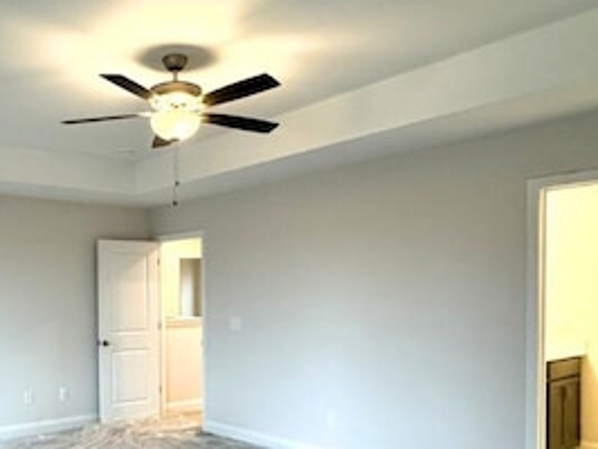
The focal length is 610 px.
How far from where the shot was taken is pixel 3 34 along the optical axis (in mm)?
2825

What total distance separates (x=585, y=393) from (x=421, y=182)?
257 cm

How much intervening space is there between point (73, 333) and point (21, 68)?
3.34 m

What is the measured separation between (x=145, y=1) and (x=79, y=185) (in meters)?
2.92

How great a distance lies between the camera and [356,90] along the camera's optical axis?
420cm

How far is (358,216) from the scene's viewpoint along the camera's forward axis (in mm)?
4977

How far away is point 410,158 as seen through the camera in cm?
474

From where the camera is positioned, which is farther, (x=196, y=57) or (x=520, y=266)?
(x=520, y=266)

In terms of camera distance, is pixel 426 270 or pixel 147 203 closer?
pixel 426 270

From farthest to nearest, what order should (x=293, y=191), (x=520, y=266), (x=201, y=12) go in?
(x=293, y=191) → (x=520, y=266) → (x=201, y=12)

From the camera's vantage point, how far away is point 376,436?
15.4 feet

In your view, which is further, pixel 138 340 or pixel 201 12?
pixel 138 340

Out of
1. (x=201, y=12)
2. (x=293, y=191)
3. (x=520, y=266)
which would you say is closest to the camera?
(x=201, y=12)

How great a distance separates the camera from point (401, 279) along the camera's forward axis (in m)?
4.70

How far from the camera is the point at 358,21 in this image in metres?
3.17

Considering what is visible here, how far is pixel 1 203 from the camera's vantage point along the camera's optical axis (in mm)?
5351

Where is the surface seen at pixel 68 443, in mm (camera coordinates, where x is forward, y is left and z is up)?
(5051, 2094, -2000)

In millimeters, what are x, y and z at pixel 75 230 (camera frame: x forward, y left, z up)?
(5944, 2305, -40)

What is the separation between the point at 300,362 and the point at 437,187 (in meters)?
1.78

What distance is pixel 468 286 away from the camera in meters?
4.40

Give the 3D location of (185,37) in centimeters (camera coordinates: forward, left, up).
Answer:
(310, 59, 92)

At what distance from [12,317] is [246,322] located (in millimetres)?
2252

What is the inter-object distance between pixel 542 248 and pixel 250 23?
2286 millimetres
